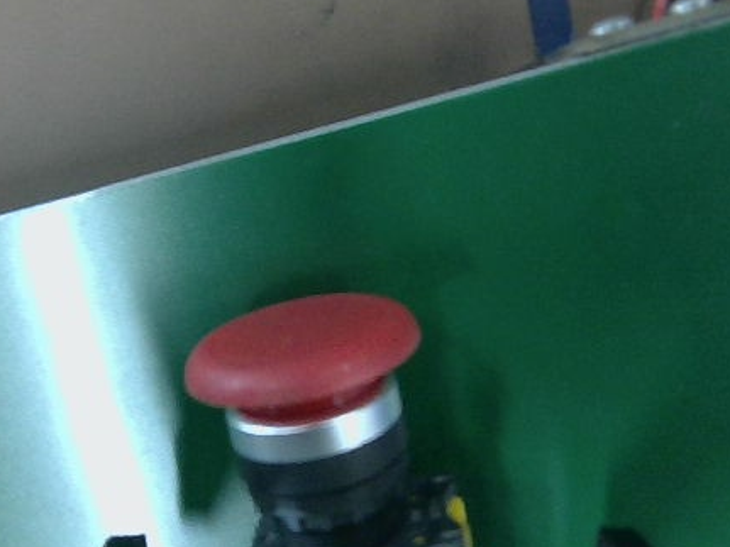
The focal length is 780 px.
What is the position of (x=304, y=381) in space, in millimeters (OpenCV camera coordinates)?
(-10, 17, 125)

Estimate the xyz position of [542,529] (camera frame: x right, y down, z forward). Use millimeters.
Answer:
(35, 50, 157)

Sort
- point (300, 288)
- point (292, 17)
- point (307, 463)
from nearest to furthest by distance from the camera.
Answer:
point (307, 463) < point (300, 288) < point (292, 17)

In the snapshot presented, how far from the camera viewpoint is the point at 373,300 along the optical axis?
140mm

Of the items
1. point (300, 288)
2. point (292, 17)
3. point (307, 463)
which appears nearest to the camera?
point (307, 463)

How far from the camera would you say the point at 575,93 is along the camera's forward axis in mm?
142

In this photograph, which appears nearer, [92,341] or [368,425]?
[368,425]

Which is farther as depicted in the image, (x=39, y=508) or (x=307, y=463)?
(x=39, y=508)

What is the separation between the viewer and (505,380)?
0.500 ft

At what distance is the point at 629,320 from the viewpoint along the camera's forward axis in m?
0.15

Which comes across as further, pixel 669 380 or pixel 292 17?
pixel 292 17

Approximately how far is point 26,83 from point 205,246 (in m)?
0.10

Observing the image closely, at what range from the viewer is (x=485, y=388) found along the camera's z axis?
0.502ft

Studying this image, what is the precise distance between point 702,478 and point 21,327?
0.14 m

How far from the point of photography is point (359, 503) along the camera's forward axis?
0.13 m

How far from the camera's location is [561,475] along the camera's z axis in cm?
15.5

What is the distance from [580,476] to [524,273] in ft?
0.14

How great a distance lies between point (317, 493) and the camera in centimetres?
13.0

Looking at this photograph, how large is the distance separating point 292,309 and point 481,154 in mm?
45

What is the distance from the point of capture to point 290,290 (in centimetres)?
15.0

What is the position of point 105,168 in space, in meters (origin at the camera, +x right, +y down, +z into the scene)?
(-0.073, -0.030, 0.217)

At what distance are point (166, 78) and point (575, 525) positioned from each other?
0.496ft

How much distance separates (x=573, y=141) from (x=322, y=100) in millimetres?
87
